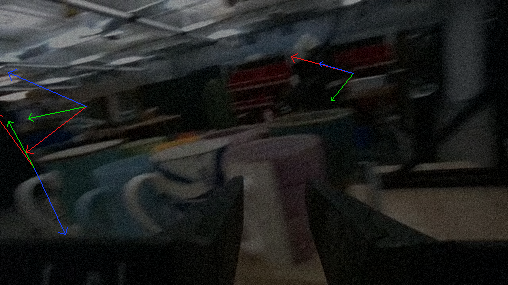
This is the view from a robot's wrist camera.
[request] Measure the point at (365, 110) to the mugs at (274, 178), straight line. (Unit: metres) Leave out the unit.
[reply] 2.49
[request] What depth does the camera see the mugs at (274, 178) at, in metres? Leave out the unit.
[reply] 0.19
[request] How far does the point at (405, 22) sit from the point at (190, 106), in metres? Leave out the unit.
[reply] 3.28
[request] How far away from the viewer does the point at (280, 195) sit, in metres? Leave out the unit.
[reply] 0.20
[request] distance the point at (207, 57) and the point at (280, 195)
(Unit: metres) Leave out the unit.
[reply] 4.67
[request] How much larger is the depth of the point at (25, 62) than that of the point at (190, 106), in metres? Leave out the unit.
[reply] 0.61
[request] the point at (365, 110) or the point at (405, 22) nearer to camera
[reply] point at (365, 110)
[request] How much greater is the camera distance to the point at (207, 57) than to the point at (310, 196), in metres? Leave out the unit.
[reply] 4.41
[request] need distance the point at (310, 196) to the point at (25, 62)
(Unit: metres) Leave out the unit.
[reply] 5.93
